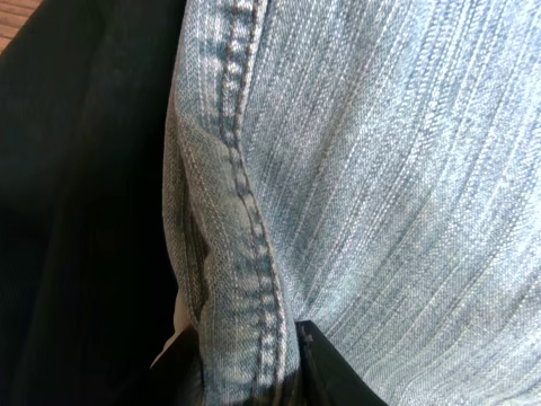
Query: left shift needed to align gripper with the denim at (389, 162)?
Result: No.
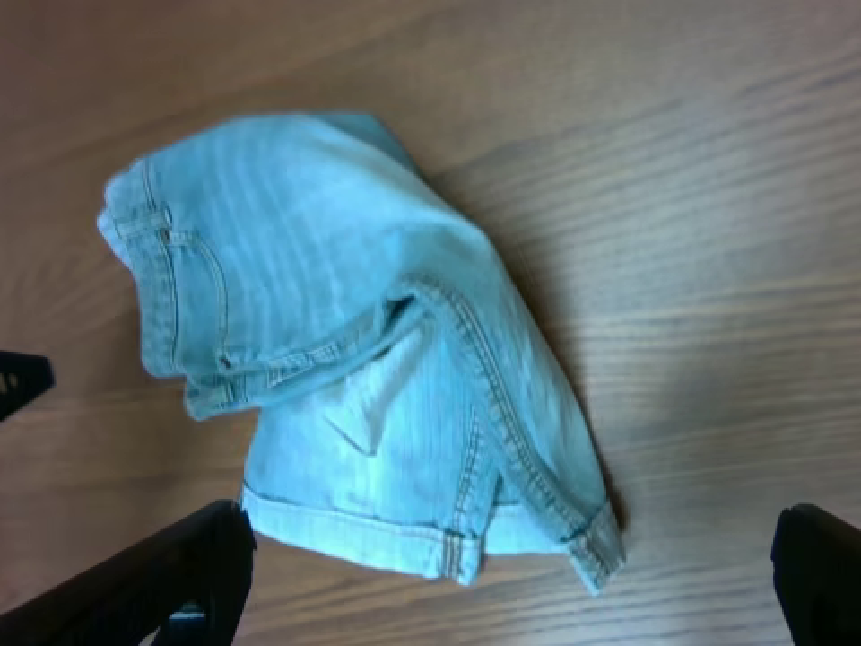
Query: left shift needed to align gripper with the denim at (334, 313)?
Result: Yes.
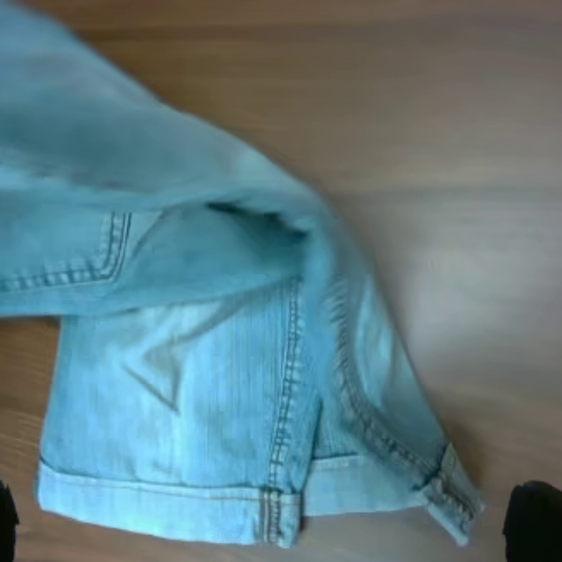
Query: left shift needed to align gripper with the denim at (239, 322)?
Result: Yes.
